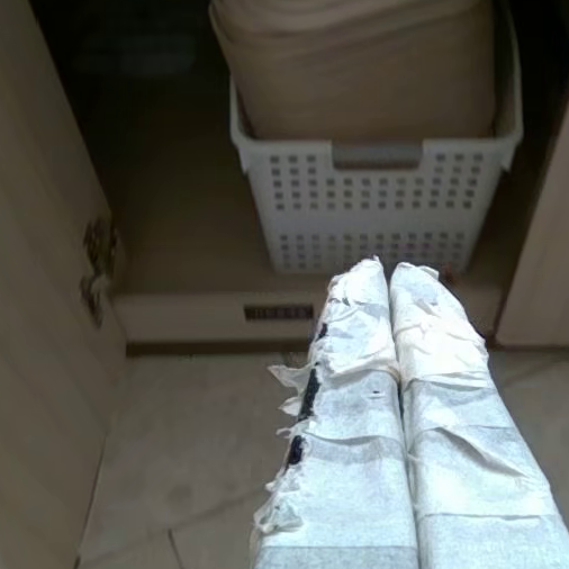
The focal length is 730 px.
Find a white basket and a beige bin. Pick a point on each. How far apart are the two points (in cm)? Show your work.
White basket: at (387, 199), depth ≈ 69.3 cm
Beige bin: at (352, 11), depth ≈ 55.5 cm
Difference across the image ≈ 12.4 cm
Depth difference = 69.3 - 55.5 = 13.8 cm
Straight-line distance = √(difference across the image² + depth difference²) = √(12.4² + 13.8²) = 18.6 cm
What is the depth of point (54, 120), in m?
0.608
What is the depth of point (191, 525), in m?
0.733
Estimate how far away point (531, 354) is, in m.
0.834
